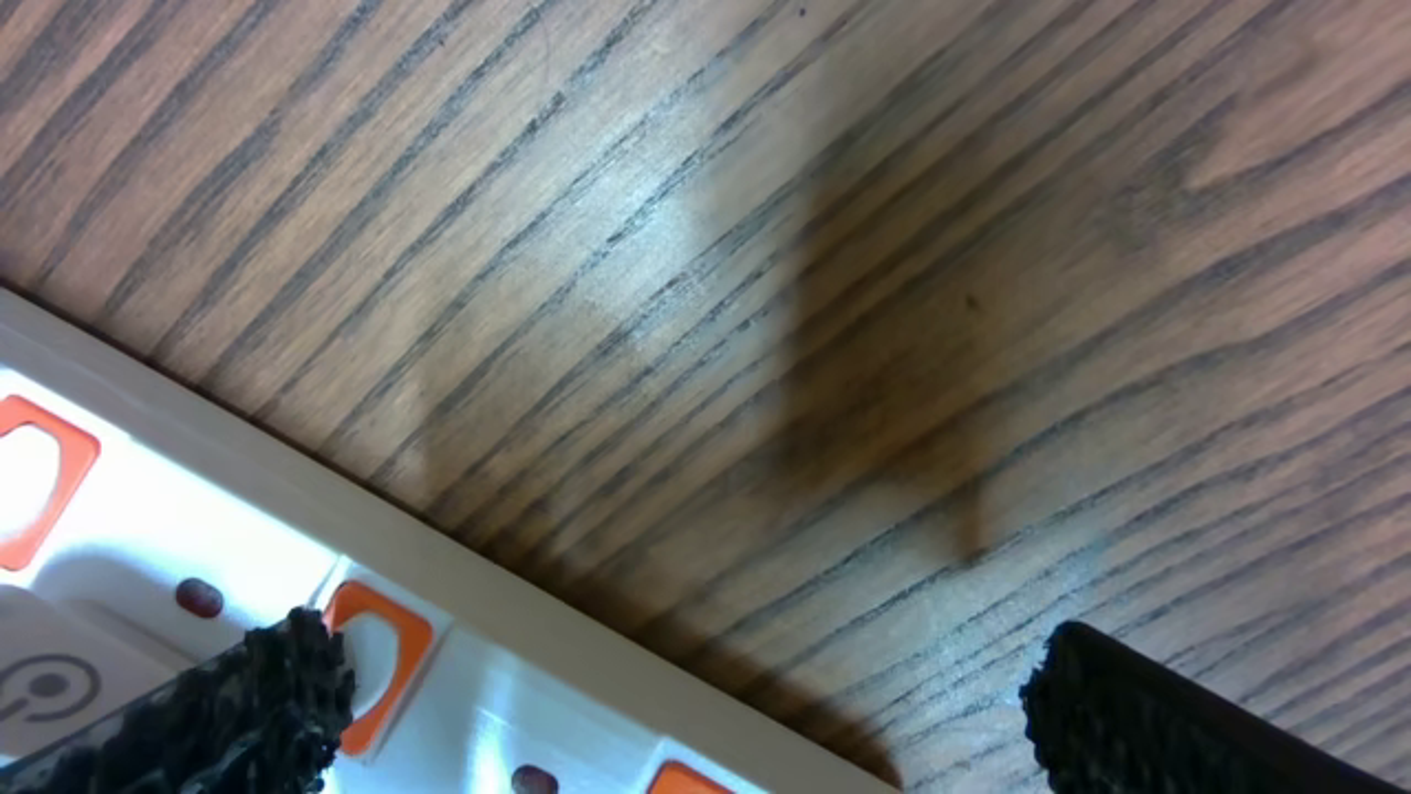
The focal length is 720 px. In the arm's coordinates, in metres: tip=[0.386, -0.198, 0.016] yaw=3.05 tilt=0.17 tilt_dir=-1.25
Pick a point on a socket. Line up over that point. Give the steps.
Socket: at (133, 508)
Where the gripper would land: (709, 568)
Gap right in the image ≈ -0.081 m
Gap up in the image ≈ 0.017 m
Image right, in the arm's axes = (cos(yaw), sin(yaw)) = (cos(3.05), sin(3.05)) = (-0.996, 0.091)
Image up, in the arm's axes = (-sin(yaw), cos(yaw)) = (-0.091, -0.996)
Move = gap right × image right + gap up × image up = -0.081 × (-0.996, 0.091) + 0.017 × (-0.091, -0.996) = (0.079, -0.024) m
New position = tip + move = (0.386, -0.198) + (0.079, -0.024) = (0.465, -0.222) m
Length of the move = √(0.079² + (-0.024)²) = 0.083 m
Lined up before moving (within 0.02 m)? 0.083 ≥ 0.02, so no
